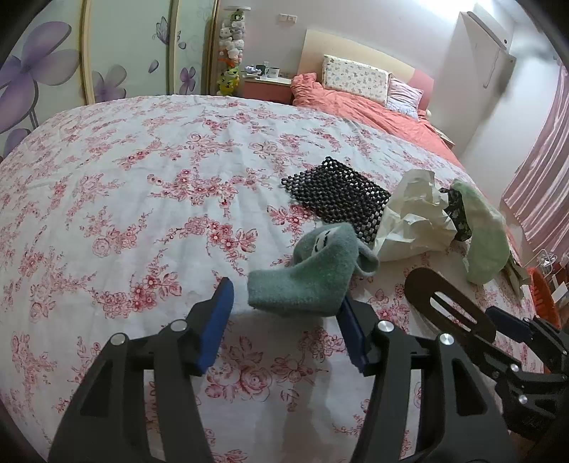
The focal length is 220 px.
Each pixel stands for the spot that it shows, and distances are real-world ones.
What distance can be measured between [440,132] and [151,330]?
3086mm

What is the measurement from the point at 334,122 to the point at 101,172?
0.359 meters

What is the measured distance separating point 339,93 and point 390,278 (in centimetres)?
184.6

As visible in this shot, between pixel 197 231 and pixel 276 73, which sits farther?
pixel 276 73

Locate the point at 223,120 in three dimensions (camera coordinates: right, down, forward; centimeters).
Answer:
(-8.5, -16.0, 27.5)

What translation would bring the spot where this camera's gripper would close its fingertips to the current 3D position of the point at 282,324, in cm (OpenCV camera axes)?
(0.0, 1.9, -1.0)

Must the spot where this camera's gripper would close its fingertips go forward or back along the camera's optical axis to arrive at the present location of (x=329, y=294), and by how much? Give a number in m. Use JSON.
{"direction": "back", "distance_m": 0.036}

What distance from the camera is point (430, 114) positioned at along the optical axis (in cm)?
185.0

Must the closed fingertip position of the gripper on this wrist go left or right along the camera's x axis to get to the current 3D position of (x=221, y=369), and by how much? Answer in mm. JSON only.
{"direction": "left", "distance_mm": 33}

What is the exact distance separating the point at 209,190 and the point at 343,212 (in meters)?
0.118

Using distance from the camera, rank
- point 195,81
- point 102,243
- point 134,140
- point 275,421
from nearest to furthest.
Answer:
point 275,421 < point 102,243 < point 134,140 < point 195,81

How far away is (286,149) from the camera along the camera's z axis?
244mm

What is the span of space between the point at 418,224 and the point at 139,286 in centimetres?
19.8

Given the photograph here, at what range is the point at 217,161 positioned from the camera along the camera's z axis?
0.207m

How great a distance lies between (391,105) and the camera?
1.682 meters

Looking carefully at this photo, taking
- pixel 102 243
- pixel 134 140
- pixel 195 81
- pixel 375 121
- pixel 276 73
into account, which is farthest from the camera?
pixel 276 73

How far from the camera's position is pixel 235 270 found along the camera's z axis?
0.450ft

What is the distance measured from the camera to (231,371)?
3.83 inches

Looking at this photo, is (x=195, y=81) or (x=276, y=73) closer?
(x=195, y=81)

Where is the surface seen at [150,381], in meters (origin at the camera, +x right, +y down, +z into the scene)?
(-0.071, 0.080, 0.081)

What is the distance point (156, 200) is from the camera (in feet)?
0.527

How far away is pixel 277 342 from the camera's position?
113 mm

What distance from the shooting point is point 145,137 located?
0.223 m

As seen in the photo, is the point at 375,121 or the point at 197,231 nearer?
the point at 197,231

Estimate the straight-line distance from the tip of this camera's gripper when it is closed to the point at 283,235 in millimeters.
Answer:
45

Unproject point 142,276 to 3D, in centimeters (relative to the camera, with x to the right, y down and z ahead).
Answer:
(-9.1, 2.8, 11.9)

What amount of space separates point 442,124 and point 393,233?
3.053m
